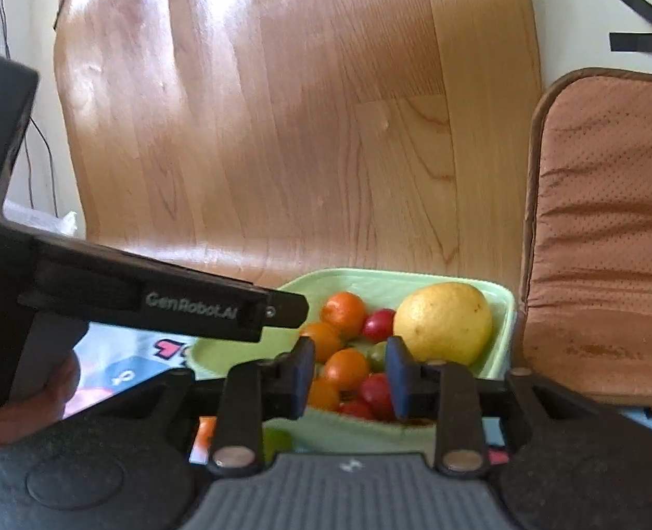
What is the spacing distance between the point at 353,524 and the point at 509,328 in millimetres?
188

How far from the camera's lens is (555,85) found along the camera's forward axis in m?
0.268

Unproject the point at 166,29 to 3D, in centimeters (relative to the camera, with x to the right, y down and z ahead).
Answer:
(-21.4, -30.5, 41.1)

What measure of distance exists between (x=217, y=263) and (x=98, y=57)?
399 mm

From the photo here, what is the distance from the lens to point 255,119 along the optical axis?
404 millimetres

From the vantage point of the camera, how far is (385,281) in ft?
1.025

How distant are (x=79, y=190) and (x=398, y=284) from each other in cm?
64.5

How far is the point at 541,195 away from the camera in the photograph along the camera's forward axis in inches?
12.14

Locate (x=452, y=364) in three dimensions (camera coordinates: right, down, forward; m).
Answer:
(0.033, 0.027, 0.097)

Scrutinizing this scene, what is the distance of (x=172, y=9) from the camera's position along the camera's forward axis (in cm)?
39.5

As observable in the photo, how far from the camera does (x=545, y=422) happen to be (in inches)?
2.45

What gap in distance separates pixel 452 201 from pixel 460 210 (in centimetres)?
1.1

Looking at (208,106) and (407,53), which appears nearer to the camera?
(407,53)

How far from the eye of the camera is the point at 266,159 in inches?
16.60

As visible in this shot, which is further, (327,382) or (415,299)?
(415,299)

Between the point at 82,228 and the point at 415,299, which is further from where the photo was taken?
the point at 82,228

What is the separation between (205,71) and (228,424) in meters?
0.445

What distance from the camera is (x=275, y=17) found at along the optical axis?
1.117 ft

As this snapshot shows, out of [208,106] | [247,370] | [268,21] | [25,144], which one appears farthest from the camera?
[25,144]

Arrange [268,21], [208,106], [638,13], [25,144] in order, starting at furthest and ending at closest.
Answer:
[25,144] → [208,106] → [268,21] → [638,13]

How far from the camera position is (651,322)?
0.232 meters

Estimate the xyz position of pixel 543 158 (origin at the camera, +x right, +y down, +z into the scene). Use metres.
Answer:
(0.191, -0.093, 0.295)

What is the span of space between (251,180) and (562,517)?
1.464 feet
